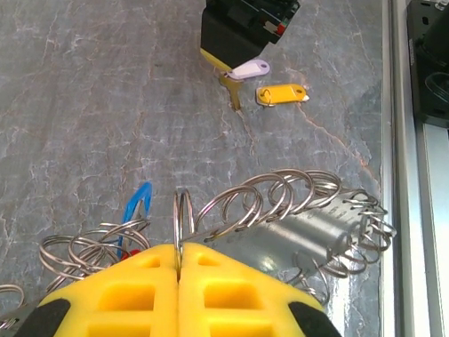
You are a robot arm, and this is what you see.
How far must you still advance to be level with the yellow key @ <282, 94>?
Close to 263 mm.
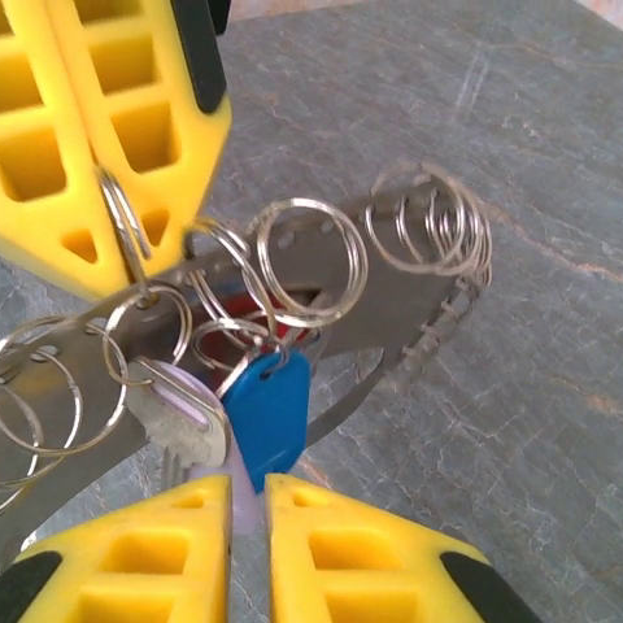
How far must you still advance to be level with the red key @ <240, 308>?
Close to 18 mm.
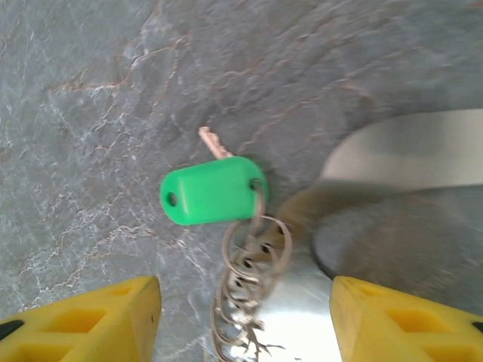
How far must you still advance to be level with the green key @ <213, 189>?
Close to 27 mm.
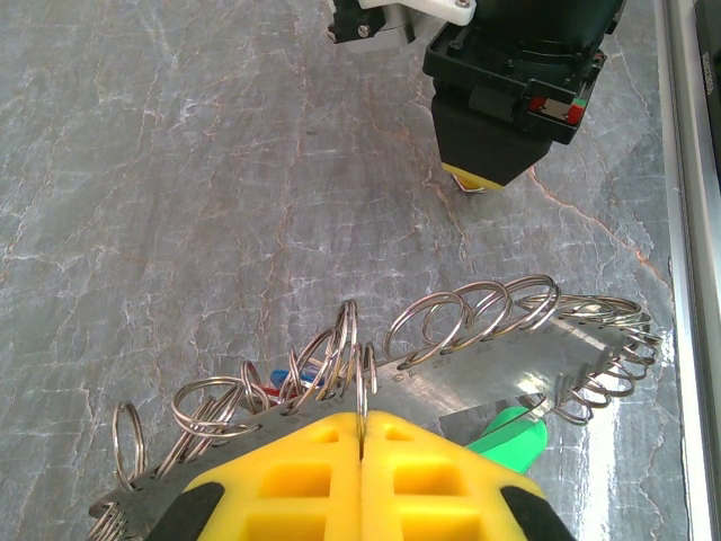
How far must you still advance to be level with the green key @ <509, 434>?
Close to 65 mm.
